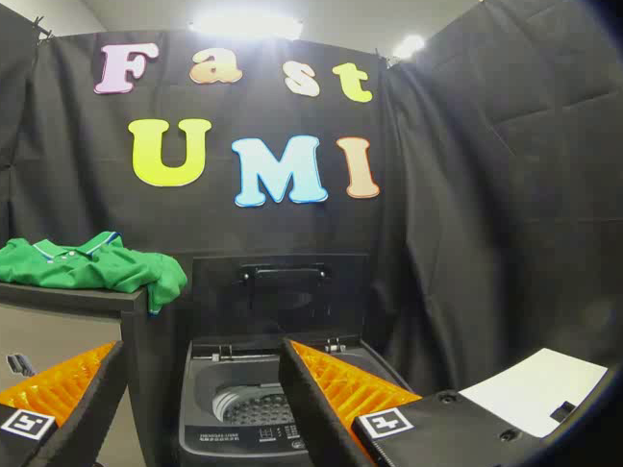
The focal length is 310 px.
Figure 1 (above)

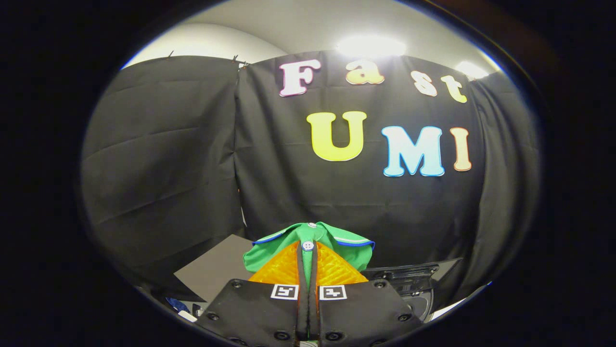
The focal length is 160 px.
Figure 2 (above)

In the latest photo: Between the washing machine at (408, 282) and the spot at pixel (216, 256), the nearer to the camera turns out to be the washing machine at (408, 282).
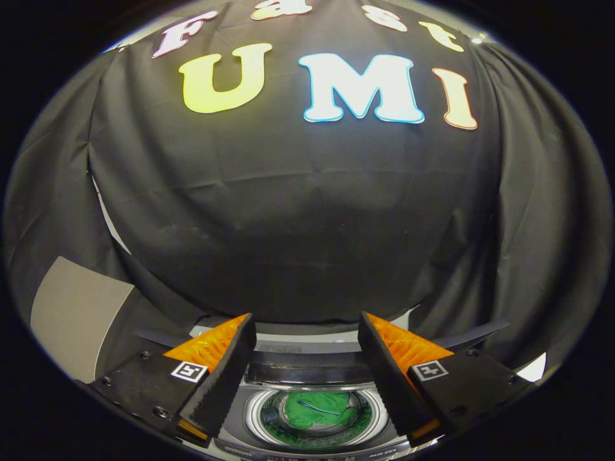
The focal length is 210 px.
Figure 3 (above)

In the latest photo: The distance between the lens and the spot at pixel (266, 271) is 822 mm.
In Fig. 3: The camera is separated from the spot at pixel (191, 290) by 895 mm.
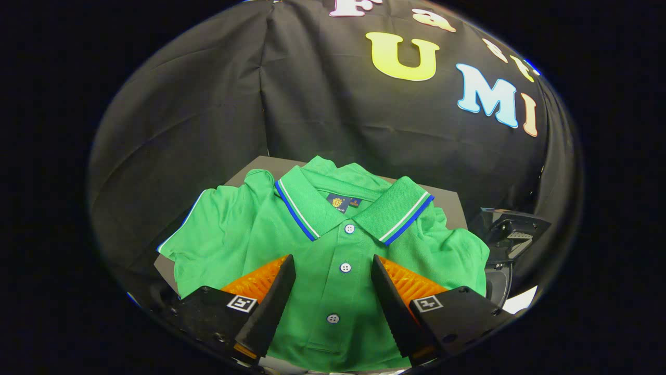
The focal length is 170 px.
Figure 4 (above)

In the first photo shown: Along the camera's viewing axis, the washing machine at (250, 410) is 518 mm out.
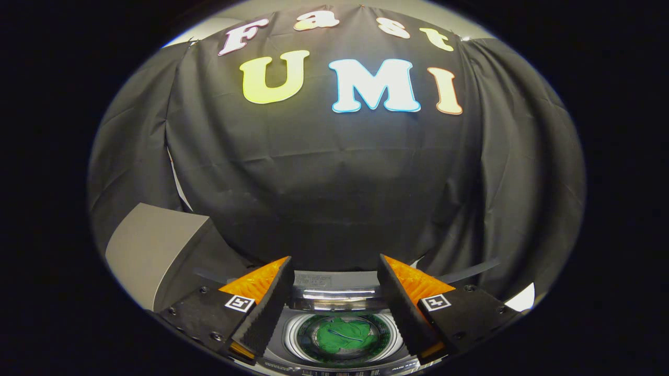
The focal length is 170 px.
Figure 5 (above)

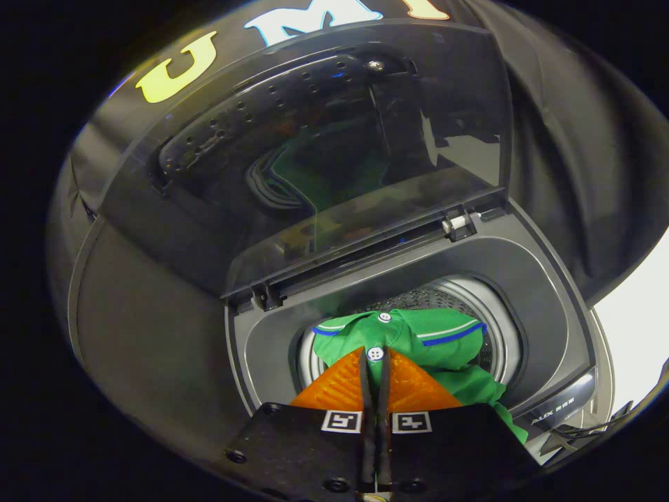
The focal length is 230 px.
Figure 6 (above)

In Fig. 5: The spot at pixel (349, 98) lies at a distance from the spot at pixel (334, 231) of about 712 mm.
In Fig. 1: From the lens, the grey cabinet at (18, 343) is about 216 mm away.
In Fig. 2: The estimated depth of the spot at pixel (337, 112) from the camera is 781 mm.
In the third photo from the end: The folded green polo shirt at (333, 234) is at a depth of 163 mm.
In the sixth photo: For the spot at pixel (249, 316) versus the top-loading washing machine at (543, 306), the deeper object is the spot at pixel (249, 316).
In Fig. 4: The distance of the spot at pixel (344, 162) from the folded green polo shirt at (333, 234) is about 709 mm.
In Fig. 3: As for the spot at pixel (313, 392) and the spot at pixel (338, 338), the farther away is the spot at pixel (338, 338).
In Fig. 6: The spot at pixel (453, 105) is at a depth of 118 mm.
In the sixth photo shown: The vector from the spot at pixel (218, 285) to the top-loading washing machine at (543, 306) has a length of 370 mm.
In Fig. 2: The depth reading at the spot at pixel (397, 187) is 759 mm.
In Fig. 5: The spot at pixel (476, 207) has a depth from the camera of 622 mm.
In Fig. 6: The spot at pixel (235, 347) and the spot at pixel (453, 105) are 358 mm apart.
